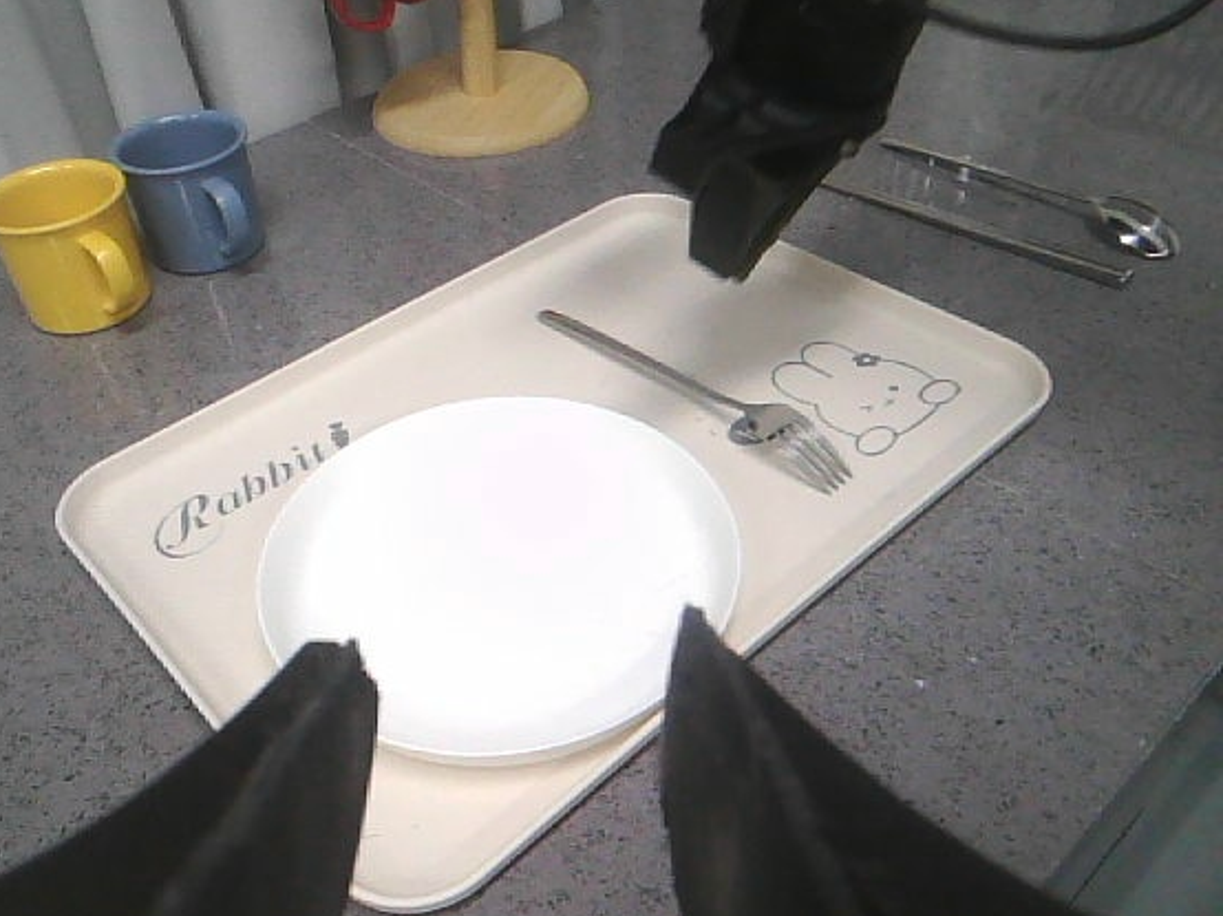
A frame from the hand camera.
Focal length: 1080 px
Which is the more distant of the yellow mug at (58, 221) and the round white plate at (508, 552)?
That's the yellow mug.
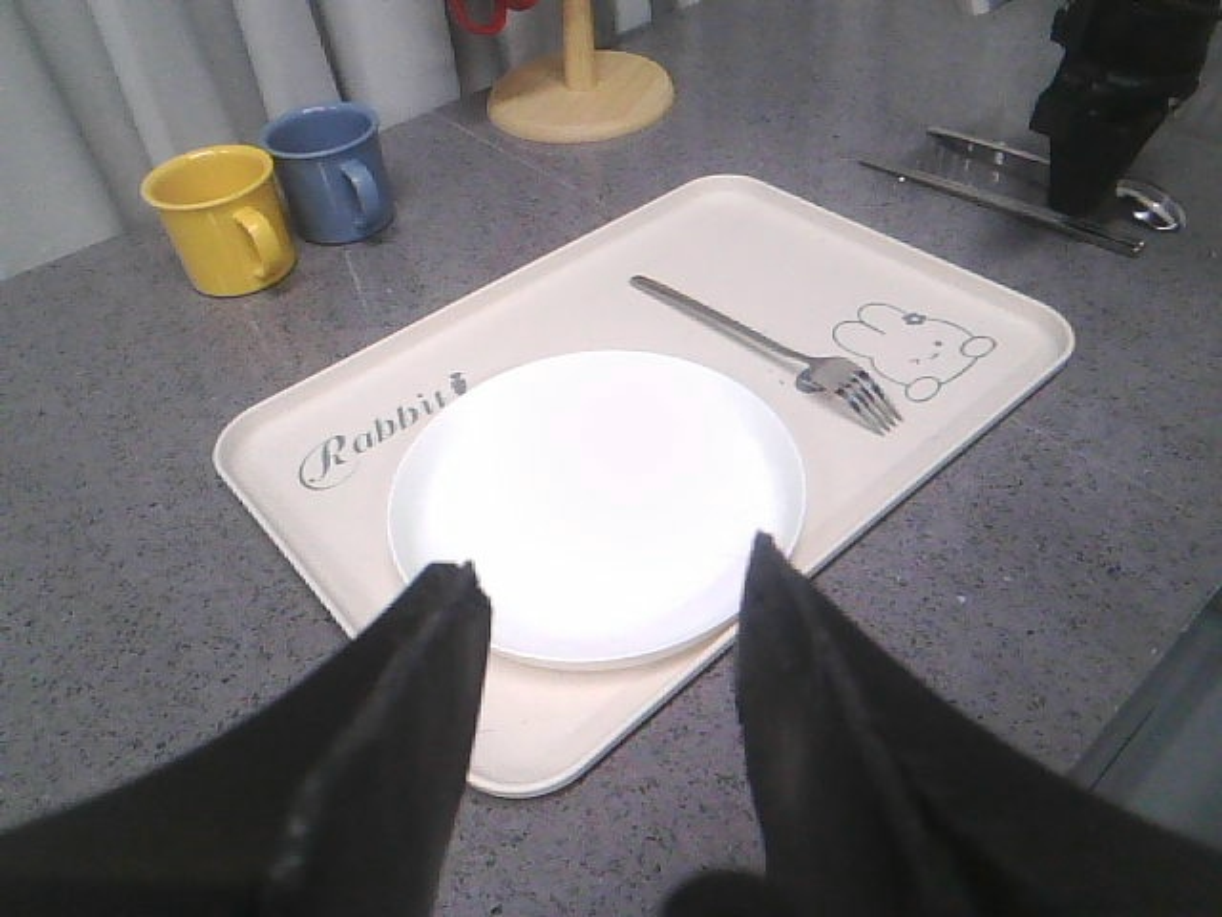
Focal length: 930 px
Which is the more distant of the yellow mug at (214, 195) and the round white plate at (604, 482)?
That's the yellow mug.
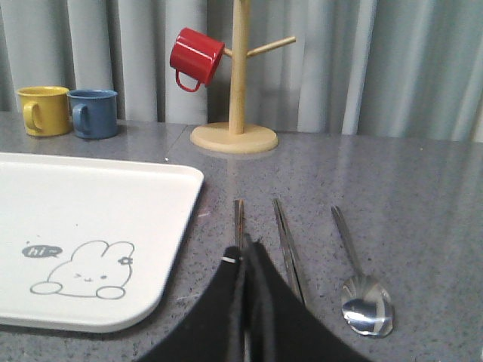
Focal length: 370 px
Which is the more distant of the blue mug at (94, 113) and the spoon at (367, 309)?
That's the blue mug.
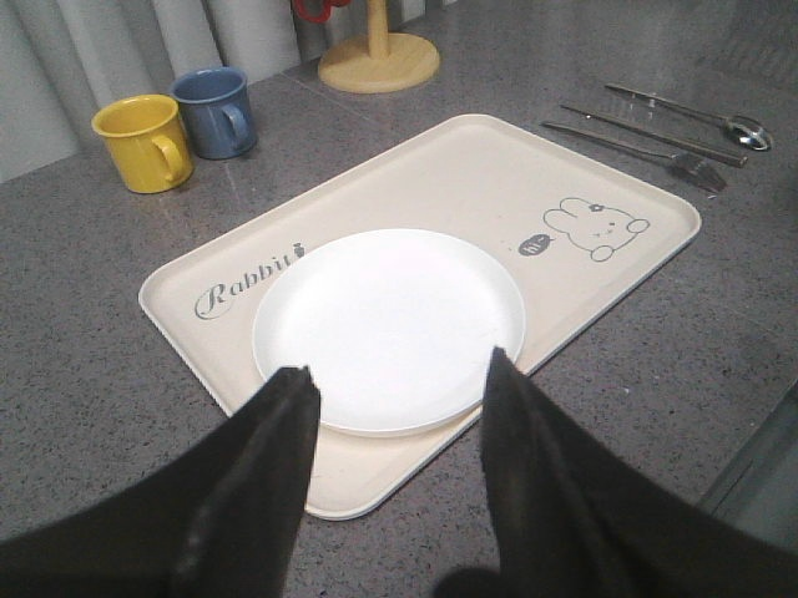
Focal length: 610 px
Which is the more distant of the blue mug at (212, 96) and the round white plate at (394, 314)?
That's the blue mug.
